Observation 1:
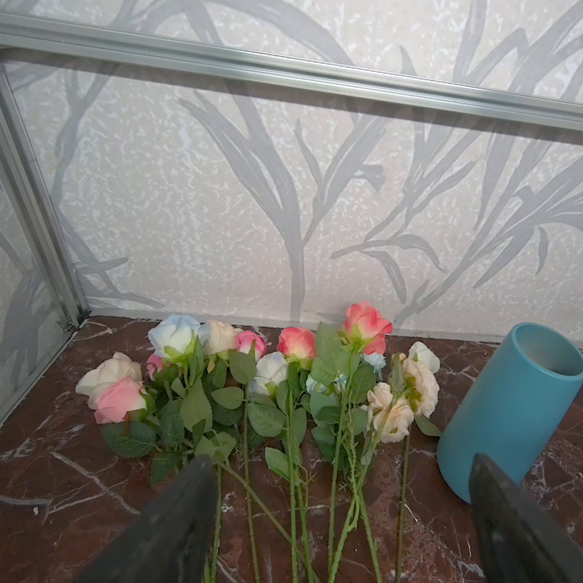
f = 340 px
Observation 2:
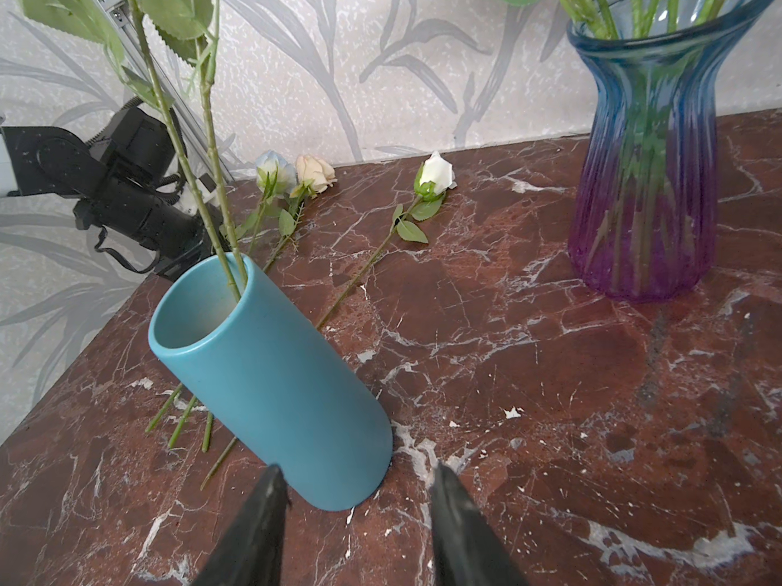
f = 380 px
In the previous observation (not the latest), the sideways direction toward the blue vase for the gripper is right.
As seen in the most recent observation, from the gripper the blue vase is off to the left.
